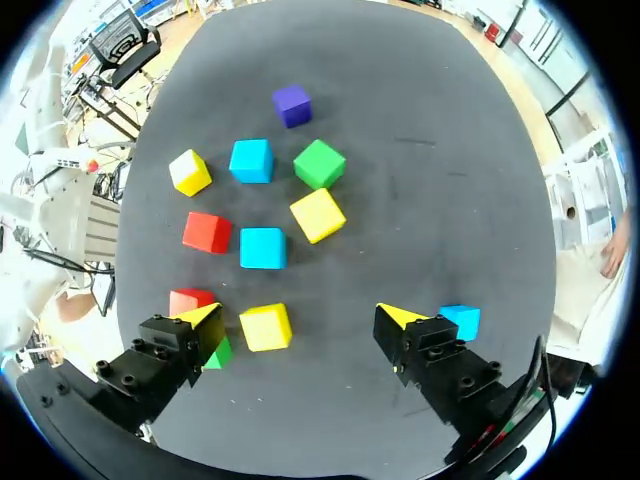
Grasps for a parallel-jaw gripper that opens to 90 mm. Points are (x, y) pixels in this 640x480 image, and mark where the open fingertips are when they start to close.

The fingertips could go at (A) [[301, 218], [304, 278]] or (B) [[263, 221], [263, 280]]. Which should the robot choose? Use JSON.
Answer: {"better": "B", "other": "slips"}

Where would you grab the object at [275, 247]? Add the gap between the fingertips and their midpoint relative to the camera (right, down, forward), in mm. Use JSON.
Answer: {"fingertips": [[238, 250], [299, 251]], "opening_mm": 53, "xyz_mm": [-32, 14, 173]}

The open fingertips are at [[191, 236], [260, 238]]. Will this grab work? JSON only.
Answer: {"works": false, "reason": "blocked"}

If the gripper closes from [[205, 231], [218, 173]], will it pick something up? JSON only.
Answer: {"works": false, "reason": "finger_hits_object"}

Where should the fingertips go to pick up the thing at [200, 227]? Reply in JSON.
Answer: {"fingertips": [[207, 266], [217, 204]]}

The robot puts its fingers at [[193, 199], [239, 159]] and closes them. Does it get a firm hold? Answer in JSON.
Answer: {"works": false, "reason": "finger_hits_object"}

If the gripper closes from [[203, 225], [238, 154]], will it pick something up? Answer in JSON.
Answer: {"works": false, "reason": "misses"}

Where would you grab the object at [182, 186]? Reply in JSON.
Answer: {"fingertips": [[176, 190], [215, 162]]}

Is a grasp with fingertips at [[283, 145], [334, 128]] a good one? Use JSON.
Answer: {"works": false, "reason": "misses"}

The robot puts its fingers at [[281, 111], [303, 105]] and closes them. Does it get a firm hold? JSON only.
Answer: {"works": false, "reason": "too_narrow"}

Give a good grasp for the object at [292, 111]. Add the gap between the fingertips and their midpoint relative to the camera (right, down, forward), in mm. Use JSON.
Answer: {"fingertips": [[269, 120], [315, 102]], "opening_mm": 53, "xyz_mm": [-15, -128, 194]}

